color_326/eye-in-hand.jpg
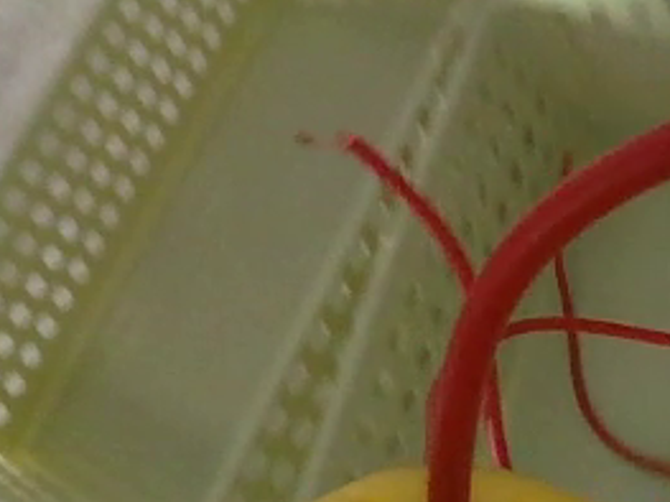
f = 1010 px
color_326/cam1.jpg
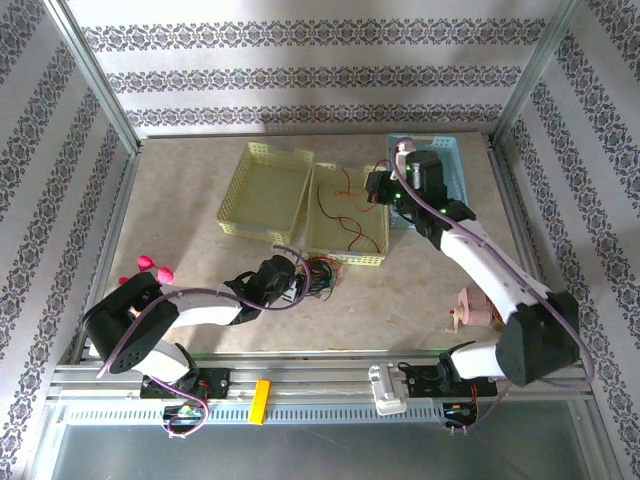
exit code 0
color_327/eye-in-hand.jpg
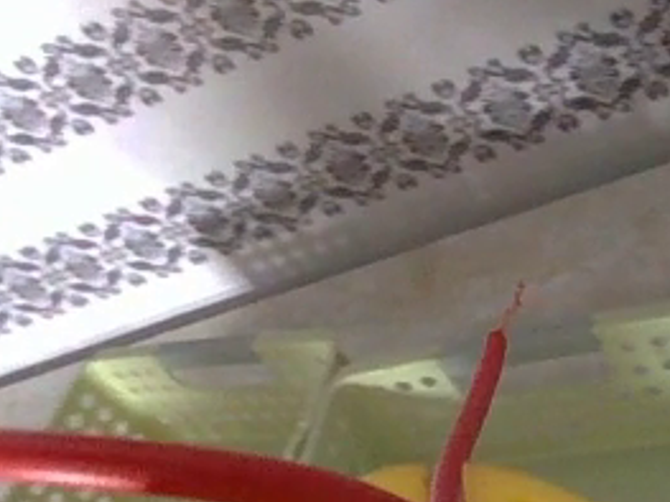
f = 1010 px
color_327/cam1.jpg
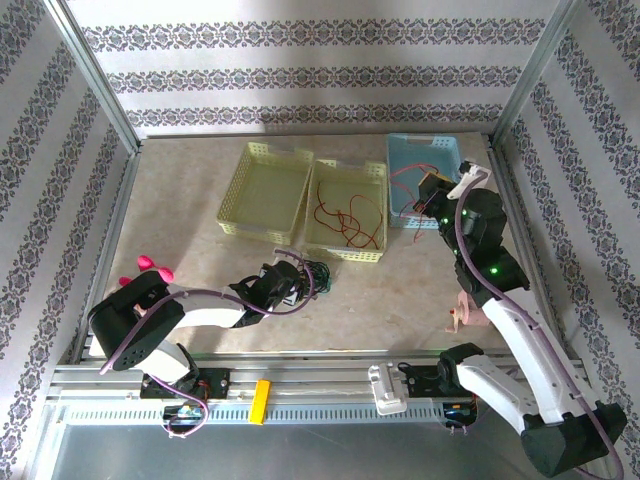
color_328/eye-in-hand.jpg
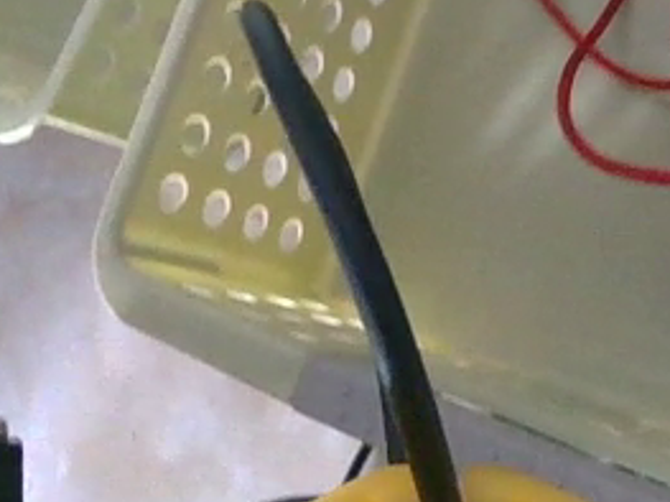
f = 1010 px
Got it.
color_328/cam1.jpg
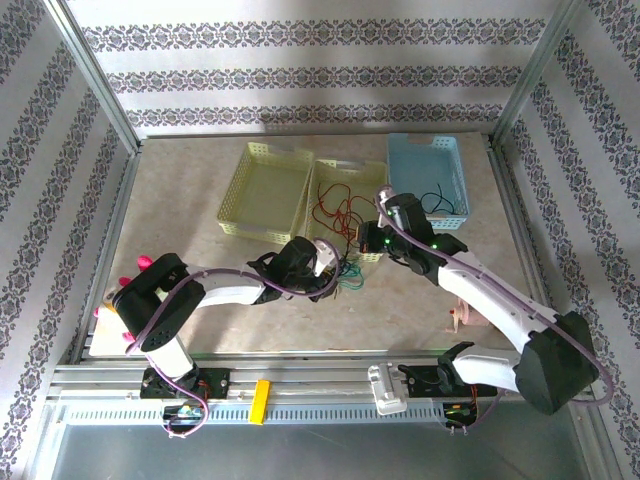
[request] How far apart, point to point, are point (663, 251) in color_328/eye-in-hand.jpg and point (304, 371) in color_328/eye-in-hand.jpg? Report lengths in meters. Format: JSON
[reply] {"estimate_m": 0.103}
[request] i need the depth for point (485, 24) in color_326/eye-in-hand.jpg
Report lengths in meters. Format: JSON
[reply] {"estimate_m": 0.335}
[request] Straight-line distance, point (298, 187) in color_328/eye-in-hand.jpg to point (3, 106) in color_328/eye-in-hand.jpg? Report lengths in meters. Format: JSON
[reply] {"estimate_m": 0.079}
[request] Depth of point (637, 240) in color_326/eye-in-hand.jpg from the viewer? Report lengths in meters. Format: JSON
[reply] {"estimate_m": 0.356}
